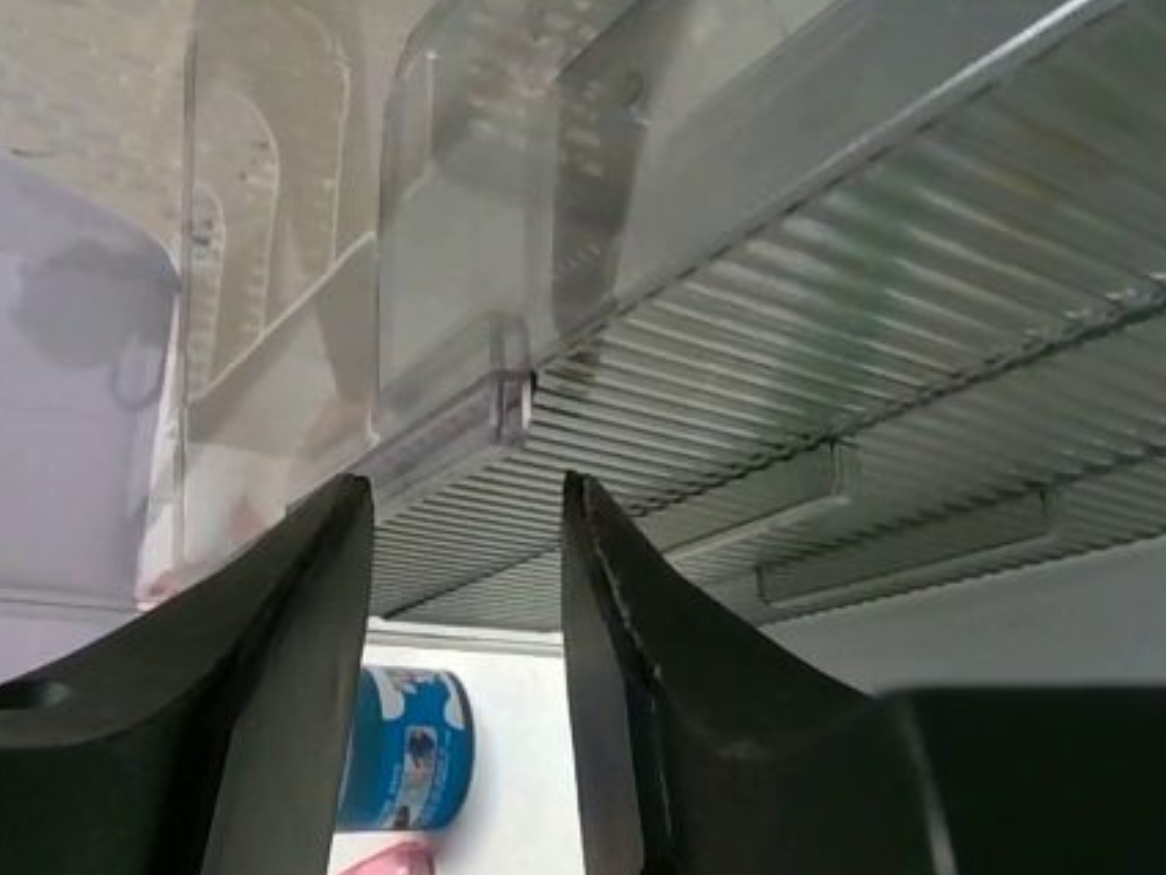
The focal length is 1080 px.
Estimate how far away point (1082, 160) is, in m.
0.090
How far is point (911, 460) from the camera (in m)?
0.159
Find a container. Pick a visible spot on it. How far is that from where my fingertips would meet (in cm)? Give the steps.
Where the fingertips would meet: pixel (466, 499), depth ≈ 14.9 cm
Container: pixel (411, 755), depth ≈ 41.4 cm
Forward = object depth - fingertip depth = 41.4 - 14.9 = 26.5 cm
Right of the fingertips ≈ -3.3 cm
Down from the fingertips ≈ 12.8 cm
Distance = √(forward² + right² + down²) = √(26.5² + (-3.3)² + 12.8²) = 29.6 cm
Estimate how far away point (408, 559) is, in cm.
20.9
